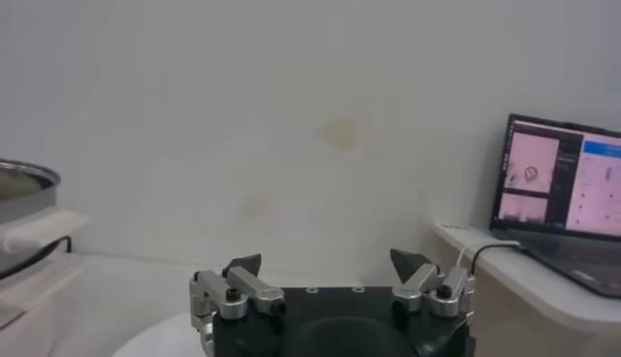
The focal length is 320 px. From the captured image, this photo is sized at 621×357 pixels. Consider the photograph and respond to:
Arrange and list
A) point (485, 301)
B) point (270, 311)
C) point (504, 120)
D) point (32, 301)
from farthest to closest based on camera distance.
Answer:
1. point (504, 120)
2. point (485, 301)
3. point (32, 301)
4. point (270, 311)

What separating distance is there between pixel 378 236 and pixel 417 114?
0.915 feet

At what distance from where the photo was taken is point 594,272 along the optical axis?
1.691 ft

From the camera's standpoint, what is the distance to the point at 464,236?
64.8cm

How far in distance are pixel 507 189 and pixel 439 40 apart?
34.7 cm

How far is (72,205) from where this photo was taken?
2.130ft

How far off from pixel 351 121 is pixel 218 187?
0.31 metres

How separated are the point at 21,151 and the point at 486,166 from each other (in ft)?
3.17

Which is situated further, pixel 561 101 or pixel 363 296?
pixel 561 101

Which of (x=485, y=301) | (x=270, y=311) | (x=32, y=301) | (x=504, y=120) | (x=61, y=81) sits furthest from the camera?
(x=504, y=120)

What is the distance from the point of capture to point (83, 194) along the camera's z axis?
647 millimetres

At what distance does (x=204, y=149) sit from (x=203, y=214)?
0.453 ft

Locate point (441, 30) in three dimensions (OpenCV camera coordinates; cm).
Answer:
(26.4, -31.5, 64.9)

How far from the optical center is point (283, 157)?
672 millimetres

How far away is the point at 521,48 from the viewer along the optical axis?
0.67 m

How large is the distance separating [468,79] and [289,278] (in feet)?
1.88

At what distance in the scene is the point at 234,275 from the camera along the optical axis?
0.17m

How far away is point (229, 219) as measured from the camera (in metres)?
0.69

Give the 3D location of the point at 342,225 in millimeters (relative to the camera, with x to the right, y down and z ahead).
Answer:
(65, 91, 712)

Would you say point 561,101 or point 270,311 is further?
point 561,101

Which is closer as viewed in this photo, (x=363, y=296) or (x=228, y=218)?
(x=363, y=296)

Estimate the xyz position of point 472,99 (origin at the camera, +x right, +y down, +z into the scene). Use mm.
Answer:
(343, -183, 684)

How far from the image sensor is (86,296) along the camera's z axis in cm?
52.4
